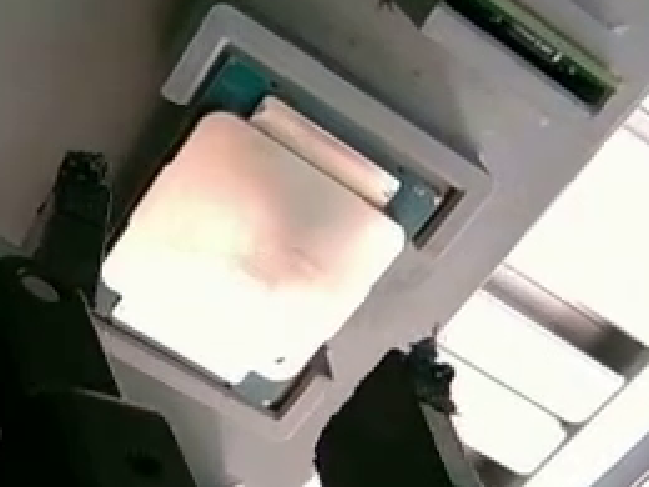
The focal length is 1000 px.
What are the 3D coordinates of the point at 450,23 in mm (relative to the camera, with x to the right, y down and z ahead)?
(18, -31, 155)

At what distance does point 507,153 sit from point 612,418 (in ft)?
0.24

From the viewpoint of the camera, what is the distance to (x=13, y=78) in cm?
17.2

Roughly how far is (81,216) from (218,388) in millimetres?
67

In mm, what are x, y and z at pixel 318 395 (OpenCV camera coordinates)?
(-1, 30, 194)

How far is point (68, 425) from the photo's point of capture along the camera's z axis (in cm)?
8.5

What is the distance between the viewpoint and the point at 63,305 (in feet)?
0.36

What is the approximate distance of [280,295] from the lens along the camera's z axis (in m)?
0.18

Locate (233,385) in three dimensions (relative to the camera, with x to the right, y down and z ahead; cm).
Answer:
(-1.8, 2.7, 19.0)

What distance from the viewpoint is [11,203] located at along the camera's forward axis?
0.595ft

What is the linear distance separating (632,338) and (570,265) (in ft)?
0.08

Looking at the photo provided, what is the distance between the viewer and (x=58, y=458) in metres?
0.08

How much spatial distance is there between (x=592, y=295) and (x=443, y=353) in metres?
0.03

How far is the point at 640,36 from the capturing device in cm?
18.4

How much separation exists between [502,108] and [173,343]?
7.2cm

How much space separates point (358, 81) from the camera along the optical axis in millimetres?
180

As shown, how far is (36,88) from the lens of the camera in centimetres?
17.3

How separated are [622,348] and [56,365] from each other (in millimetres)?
155
